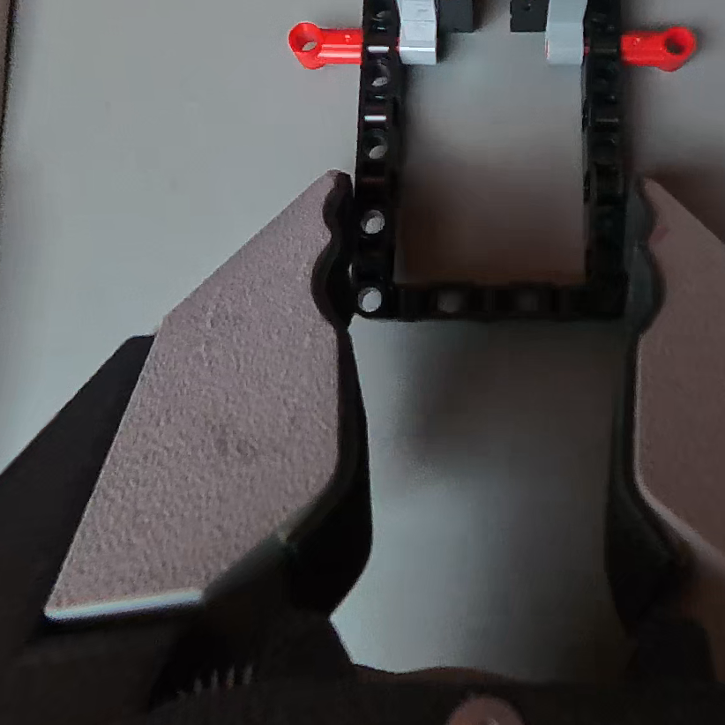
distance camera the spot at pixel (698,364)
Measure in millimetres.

about 82 millimetres

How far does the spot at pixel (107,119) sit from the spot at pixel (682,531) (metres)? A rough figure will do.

about 0.16 metres

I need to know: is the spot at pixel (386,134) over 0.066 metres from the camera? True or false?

true

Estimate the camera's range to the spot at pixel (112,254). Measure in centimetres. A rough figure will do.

about 17 centimetres

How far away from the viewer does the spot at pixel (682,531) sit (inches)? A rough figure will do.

about 3 inches

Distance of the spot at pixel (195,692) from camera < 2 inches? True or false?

false

